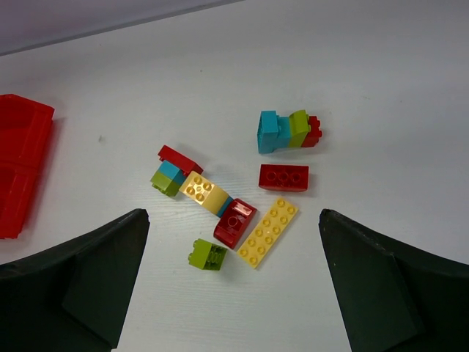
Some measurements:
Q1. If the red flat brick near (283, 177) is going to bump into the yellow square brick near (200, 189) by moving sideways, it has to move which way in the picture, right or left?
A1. Left.

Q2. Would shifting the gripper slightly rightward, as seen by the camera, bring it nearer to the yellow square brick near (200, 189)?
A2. No.

